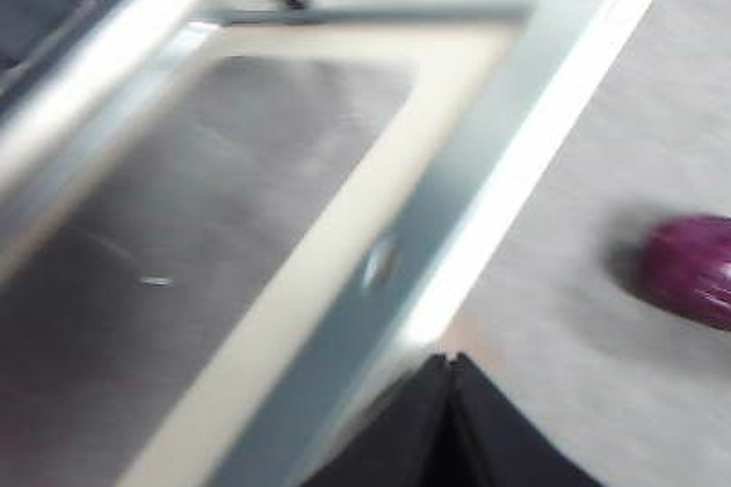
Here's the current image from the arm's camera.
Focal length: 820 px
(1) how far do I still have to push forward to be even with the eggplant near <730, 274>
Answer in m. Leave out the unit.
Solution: 0.152
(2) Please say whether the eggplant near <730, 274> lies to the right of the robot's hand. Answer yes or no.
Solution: yes
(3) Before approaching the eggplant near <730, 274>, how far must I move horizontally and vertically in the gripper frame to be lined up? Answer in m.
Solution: right 0.095, down 0.046
